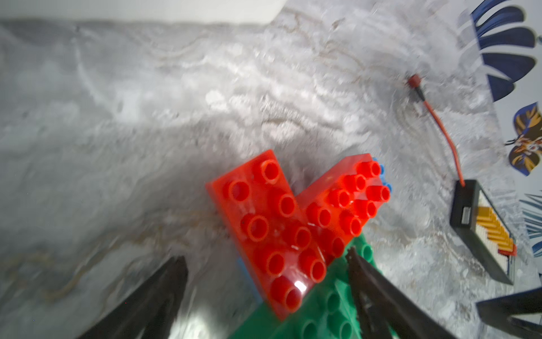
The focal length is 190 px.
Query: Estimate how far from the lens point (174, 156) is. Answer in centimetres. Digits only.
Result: 10.4
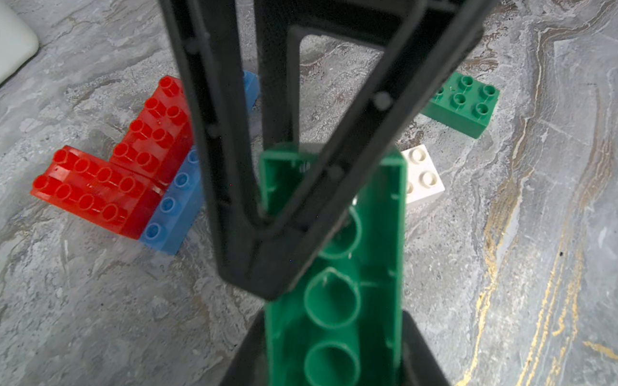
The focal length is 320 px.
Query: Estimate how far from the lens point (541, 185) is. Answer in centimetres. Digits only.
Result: 20.7
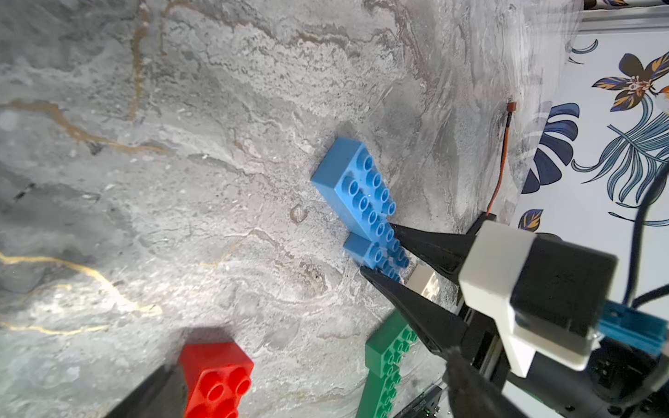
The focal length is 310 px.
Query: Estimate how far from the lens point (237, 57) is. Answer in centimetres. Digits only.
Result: 12.5
